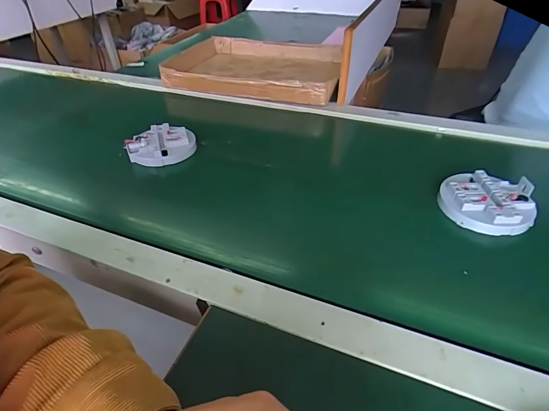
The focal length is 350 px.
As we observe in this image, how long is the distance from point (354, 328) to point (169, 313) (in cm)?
20.0

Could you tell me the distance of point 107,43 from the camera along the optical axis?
5.422 ft

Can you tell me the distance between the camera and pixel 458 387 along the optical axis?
0.877 ft

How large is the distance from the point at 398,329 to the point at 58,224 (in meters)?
0.395

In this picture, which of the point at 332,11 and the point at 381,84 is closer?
the point at 332,11

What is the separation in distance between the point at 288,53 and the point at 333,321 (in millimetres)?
727

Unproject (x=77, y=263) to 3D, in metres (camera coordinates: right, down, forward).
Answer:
(-0.227, 0.067, 0.397)

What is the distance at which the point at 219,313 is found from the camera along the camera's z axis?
32.6cm

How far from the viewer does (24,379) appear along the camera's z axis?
0.228m

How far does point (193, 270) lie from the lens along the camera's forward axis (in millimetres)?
358

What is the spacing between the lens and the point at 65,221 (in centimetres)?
42.0

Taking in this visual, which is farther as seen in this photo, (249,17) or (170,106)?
(249,17)

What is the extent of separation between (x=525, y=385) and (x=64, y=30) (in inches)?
84.13

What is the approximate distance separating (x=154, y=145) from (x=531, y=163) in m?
0.635

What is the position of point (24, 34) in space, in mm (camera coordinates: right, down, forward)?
(-916, -629, 1251)

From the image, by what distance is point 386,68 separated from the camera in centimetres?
144.9

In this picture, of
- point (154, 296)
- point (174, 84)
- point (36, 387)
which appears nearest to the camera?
point (36, 387)

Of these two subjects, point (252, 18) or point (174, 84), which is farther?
point (252, 18)

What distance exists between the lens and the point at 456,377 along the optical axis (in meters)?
0.272

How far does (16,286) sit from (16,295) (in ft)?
0.035

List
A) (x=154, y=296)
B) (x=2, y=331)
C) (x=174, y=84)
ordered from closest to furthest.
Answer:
1. (x=2, y=331)
2. (x=154, y=296)
3. (x=174, y=84)

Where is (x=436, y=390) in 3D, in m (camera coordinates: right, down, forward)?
(0.124, 0.141, 0.266)

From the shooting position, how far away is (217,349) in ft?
1.031
